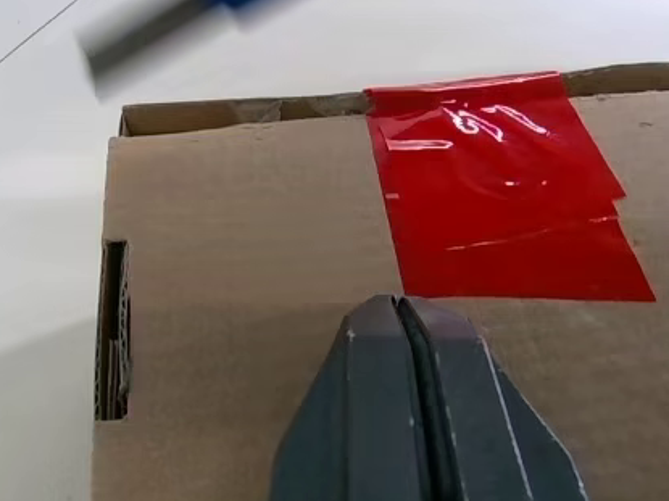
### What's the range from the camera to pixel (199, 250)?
I'd say 11.4 cm.

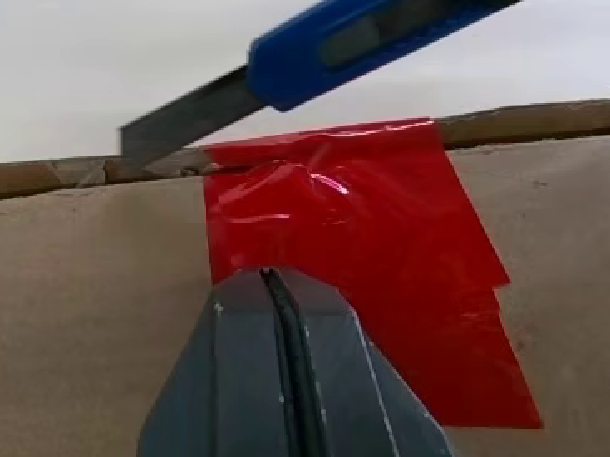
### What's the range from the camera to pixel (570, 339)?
I'd say 10.5 cm.

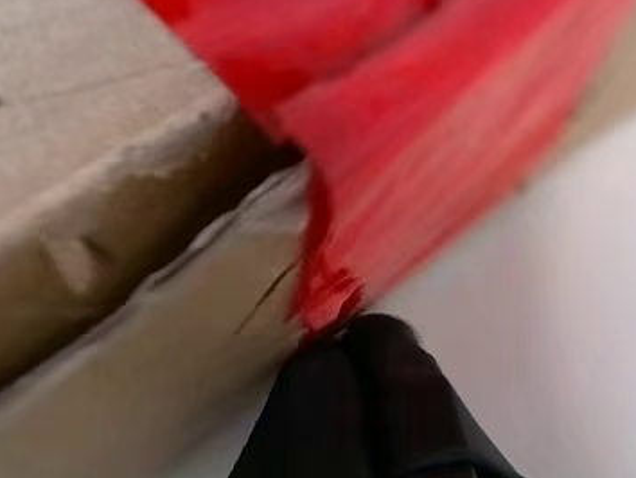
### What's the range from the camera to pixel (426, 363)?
I'd say 7.1 cm.

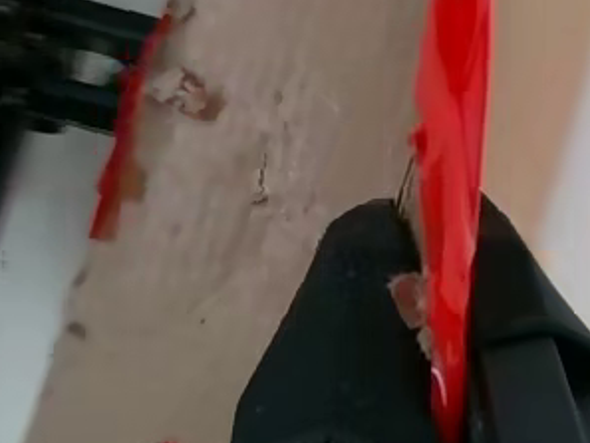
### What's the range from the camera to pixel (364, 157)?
I'd say 11.7 cm.

